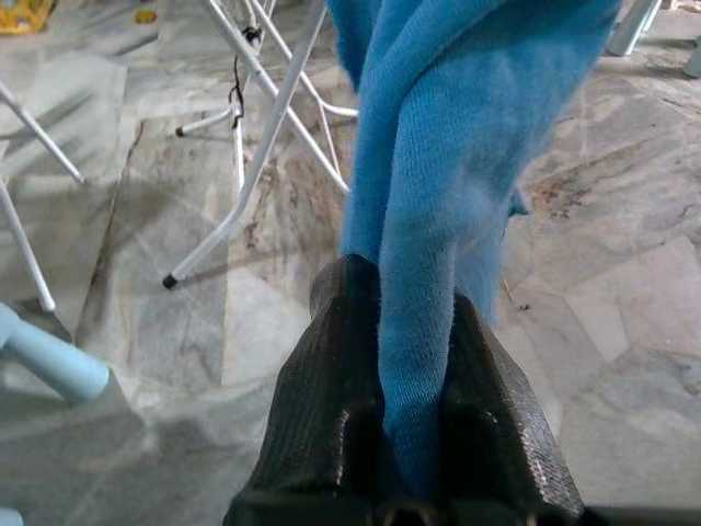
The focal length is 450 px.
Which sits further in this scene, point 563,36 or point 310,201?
point 310,201

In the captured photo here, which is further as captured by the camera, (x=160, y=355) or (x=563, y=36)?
(x=160, y=355)

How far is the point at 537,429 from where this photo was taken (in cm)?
5.7

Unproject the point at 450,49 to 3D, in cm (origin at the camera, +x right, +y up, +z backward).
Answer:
(1.6, 3.3, -7.1)

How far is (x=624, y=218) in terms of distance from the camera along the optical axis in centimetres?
112.1

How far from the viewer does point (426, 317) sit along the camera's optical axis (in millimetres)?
61

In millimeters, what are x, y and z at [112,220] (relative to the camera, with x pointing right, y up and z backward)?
(-594, 94, -1117)

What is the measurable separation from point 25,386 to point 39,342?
19.9 centimetres

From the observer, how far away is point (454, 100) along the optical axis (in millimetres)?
70

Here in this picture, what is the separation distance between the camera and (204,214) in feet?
3.700

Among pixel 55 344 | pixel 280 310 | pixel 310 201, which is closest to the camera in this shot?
pixel 55 344

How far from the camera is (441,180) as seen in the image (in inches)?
2.62

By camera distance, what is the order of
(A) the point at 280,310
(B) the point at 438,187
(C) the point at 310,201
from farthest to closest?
1. (C) the point at 310,201
2. (A) the point at 280,310
3. (B) the point at 438,187

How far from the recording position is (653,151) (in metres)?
1.286

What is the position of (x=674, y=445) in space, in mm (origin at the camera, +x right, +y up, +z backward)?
(581, -335, -799)

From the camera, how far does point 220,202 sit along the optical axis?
3.787 ft

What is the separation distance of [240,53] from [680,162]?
1.234 metres

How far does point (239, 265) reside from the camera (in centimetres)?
103.1

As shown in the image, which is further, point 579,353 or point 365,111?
point 579,353

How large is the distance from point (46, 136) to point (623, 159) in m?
1.507

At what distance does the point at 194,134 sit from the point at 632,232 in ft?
4.001

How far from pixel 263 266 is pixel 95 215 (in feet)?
1.557

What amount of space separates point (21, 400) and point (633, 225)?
1.407 metres
